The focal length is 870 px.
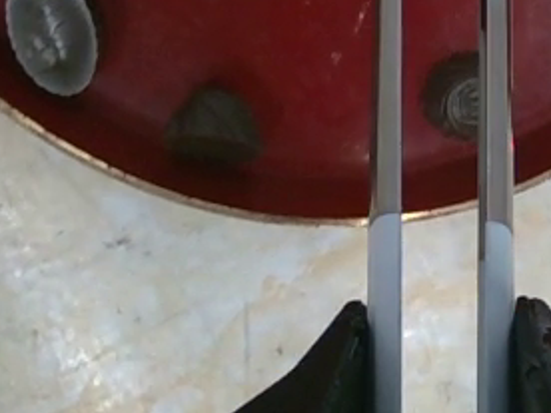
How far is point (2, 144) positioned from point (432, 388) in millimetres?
169

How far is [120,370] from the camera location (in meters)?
0.318

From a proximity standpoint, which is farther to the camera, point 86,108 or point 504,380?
point 86,108

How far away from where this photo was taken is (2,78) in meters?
0.272

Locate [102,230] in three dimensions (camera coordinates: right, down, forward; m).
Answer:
(-0.056, 0.008, 0.306)

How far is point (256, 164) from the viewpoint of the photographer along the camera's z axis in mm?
291

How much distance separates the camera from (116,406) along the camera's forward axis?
1.056ft

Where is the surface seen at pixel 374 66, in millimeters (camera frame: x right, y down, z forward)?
(24, -34, 209)

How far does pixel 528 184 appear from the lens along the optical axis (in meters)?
0.265

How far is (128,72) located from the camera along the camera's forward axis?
288 millimetres

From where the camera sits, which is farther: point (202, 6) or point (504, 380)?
point (202, 6)

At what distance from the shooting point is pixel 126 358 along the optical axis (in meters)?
0.317

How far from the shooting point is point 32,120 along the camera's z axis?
26.9 centimetres

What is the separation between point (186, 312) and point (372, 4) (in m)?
0.123

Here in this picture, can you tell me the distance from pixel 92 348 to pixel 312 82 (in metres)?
0.121

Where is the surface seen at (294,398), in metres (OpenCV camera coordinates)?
(0.003, 0.022, 0.101)

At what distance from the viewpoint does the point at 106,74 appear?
287mm

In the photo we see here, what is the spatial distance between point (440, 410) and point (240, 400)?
0.240 feet

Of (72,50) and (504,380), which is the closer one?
(504,380)

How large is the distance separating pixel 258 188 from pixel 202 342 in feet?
0.214

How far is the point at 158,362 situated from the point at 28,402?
0.047m
